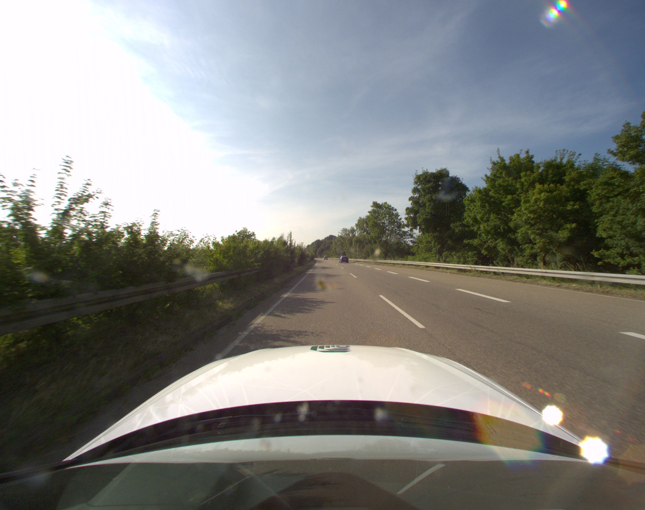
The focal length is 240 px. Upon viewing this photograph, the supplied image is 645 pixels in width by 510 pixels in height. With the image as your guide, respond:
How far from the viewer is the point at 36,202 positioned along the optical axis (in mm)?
3226

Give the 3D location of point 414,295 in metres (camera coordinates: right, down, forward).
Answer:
(3.32, 1.57, 9.12)

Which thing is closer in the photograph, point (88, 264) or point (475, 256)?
point (88, 264)

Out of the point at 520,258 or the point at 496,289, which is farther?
the point at 520,258

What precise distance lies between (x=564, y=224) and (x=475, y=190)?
6.30 m

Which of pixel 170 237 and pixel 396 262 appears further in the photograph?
pixel 396 262

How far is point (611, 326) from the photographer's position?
16.5 ft

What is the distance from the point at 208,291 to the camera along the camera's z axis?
22.7 ft

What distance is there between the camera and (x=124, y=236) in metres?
4.38

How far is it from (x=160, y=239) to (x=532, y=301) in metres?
10.3

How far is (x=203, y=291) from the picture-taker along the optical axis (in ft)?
22.6

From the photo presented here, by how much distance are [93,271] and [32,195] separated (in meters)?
1.26

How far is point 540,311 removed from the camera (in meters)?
6.47

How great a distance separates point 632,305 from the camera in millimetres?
6881

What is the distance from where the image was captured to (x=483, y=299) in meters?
8.21

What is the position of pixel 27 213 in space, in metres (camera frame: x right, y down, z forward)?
(-3.35, -0.44, 2.69)

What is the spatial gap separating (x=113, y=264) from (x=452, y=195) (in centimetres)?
2736

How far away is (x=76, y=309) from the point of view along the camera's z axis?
321cm

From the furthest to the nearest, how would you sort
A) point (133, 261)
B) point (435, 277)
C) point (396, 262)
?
point (396, 262) → point (435, 277) → point (133, 261)

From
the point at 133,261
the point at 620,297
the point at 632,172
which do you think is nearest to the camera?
the point at 133,261

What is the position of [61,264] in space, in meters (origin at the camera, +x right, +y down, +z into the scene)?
(-3.20, 0.13, 2.91)

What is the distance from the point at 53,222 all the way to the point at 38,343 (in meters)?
1.59

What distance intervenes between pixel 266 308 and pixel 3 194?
5.25 m
